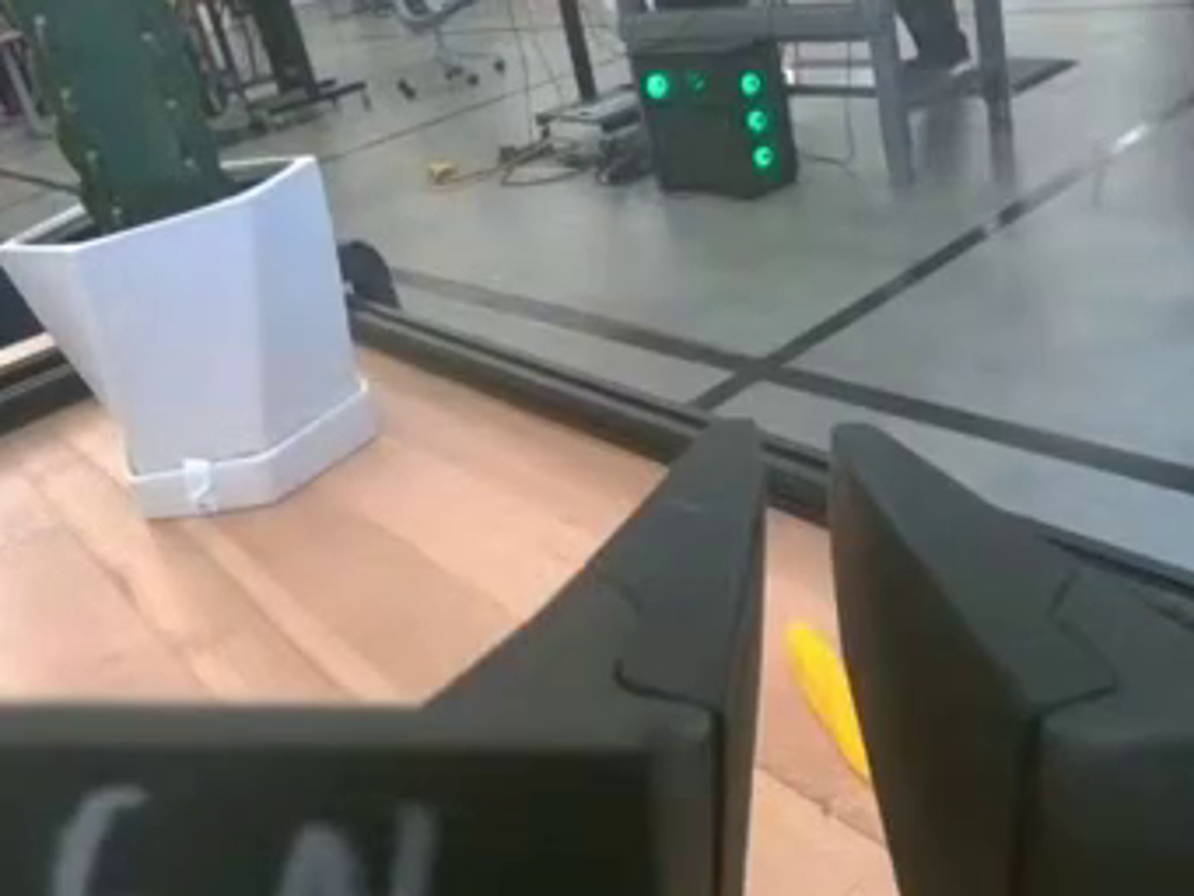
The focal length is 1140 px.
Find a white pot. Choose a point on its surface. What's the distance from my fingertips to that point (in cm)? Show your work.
Where the fingertips would meet: at (804, 499), depth ≈ 10.9 cm
White pot: at (187, 306), depth ≈ 50.6 cm
Ahead = object depth − fingertip depth = 50.6 − 10.9 = 39.7 cm
Right of the fingertips ≈ -23.7 cm
Down from the fingertips ≈ -1.8 cm
Distance = √(ahead² + right² + down²) = √(39.7² + (-23.7)² + (-1.8)²) = 46.3 cm
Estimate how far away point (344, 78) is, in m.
4.46
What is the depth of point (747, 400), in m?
2.42
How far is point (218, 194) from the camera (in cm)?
54.3
